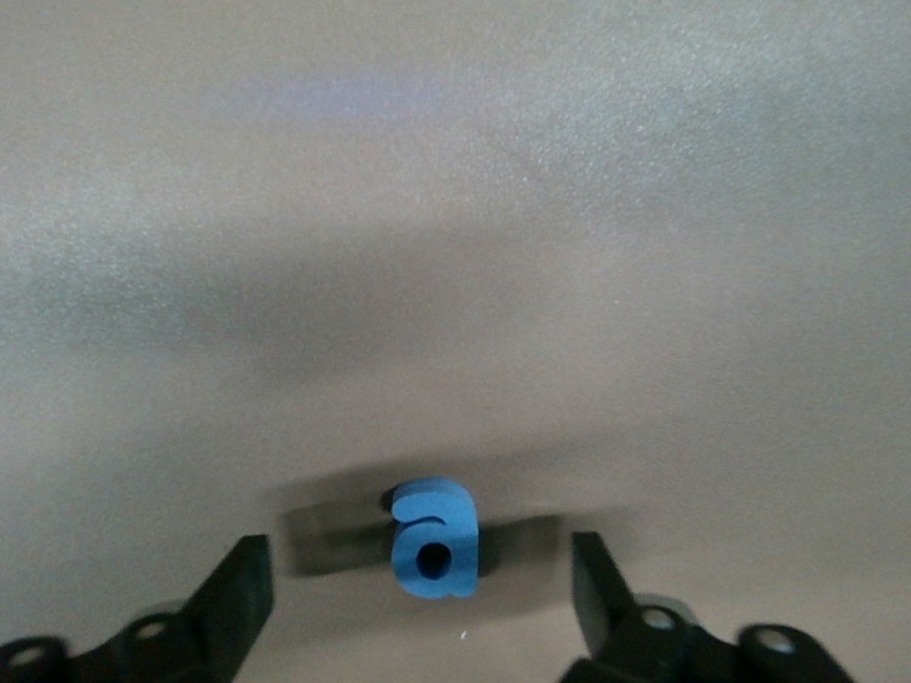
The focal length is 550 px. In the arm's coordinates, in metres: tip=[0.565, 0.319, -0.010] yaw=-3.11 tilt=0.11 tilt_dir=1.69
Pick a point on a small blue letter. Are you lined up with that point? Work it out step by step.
Small blue letter: at (434, 548)
Where the gripper would land: (422, 544)
Gap right in the picture ≈ 0.004 m
Gap up in the picture ≈ 0.003 m
Picture right, in the arm's axes = (cos(yaw), sin(yaw)) = (cos(-3.11), sin(-3.11)) = (-1.000, -0.032)
Picture up, in the arm's axes = (-sin(yaw), cos(yaw)) = (0.032, -1.000)
Move = gap right × picture right + gap up × picture up = 0.004 × (-1.000, -0.032) + 0.003 × (0.032, -1.000) = (-0.004, -0.003) m
New position = tip + move = (0.565, 0.319) + (-0.004, -0.003) = (0.561, 0.316) m
Distance to move = √((-0.004)² + (-0.003)²) = 0.005 m
Lined up (within 0.02 m)? 0.005 < 0.02, so yes
